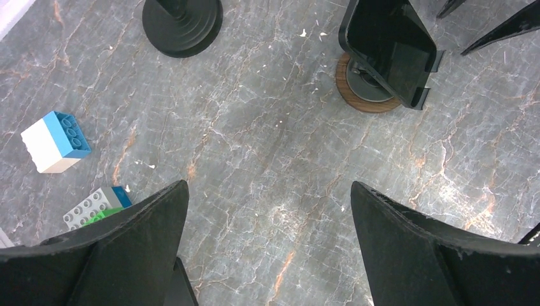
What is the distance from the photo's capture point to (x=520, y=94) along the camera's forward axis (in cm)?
31.4

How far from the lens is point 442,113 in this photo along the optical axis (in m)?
0.325

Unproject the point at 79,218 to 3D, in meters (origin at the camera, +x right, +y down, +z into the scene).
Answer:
(-0.241, 0.081, 0.338)

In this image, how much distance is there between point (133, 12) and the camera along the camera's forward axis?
0.394 metres

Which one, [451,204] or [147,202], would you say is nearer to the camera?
[147,202]

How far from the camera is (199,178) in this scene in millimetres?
363

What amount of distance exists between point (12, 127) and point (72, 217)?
0.197 m

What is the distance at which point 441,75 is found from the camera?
328mm

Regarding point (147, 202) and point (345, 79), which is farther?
point (345, 79)

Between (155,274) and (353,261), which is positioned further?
(353,261)

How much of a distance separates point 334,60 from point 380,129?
0.104 m

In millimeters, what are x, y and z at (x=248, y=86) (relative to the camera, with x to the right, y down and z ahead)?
(-35, -89, 362)

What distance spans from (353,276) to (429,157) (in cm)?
16.9

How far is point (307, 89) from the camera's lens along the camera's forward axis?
350 millimetres

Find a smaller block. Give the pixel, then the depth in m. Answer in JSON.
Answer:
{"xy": [95, 205], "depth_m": 0.338}

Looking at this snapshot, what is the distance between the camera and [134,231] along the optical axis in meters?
0.090

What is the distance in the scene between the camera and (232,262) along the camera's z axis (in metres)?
0.349

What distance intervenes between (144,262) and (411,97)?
288 millimetres
